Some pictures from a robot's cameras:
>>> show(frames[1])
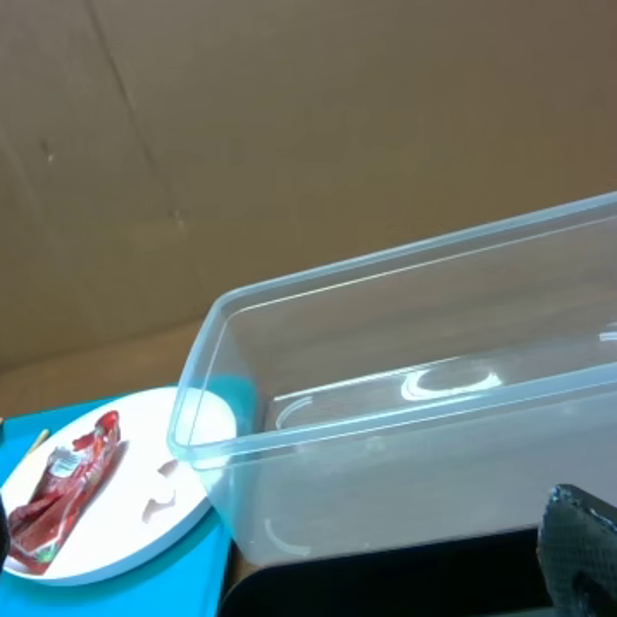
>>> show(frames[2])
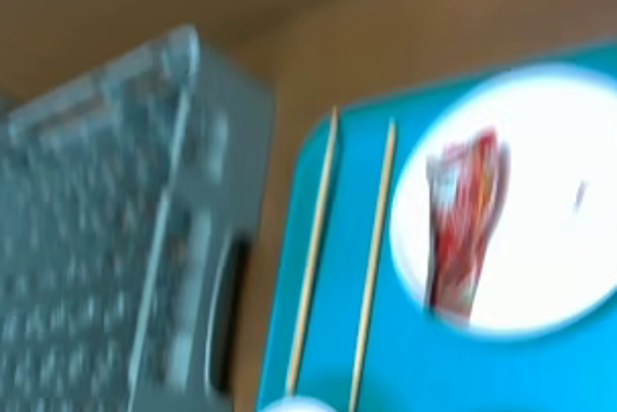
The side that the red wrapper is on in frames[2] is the right.
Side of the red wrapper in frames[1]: left.
